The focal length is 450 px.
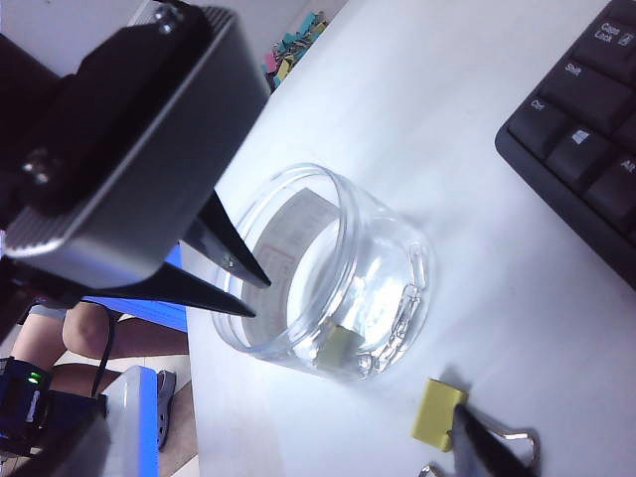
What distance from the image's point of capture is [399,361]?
0.22m

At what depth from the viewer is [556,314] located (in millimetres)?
180

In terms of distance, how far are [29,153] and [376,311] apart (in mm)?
161

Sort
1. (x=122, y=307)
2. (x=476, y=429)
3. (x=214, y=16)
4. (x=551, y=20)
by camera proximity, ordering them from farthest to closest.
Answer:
(x=122, y=307) > (x=551, y=20) > (x=214, y=16) > (x=476, y=429)

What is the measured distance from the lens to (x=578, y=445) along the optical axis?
157 mm

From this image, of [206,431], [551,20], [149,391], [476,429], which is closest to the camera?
[476,429]

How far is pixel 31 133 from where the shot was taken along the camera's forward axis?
0.10m

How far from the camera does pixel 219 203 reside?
196 millimetres

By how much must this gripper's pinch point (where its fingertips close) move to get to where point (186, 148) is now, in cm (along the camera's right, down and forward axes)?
(-2.1, -5.7, 0.4)

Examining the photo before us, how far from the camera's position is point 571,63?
0.19m

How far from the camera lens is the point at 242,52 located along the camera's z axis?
0.373ft

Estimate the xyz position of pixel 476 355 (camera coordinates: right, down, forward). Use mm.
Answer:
(66, 51, 196)

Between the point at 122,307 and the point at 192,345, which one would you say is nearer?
the point at 192,345

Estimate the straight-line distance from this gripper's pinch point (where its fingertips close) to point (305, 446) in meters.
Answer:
0.17

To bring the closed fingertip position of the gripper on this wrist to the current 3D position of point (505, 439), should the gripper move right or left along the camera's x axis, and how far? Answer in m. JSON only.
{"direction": "right", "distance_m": 0.079}

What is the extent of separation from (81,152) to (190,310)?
44.4 centimetres

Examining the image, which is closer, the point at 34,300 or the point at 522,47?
the point at 34,300

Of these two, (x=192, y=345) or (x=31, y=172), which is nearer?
(x=31, y=172)

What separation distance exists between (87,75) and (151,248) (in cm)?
4.6

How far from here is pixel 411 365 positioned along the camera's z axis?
0.713 ft

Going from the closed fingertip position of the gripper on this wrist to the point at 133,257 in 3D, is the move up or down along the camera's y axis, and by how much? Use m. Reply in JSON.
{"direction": "up", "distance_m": 0.033}

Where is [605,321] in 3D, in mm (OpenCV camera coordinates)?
(103, 31, 166)

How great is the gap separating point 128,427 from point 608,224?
485 millimetres

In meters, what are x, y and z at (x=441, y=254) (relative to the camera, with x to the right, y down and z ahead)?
(0.060, 0.009, 0.230)

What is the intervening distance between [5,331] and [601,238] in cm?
21.0

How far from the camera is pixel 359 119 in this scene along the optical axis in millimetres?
327

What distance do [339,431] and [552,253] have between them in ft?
0.44
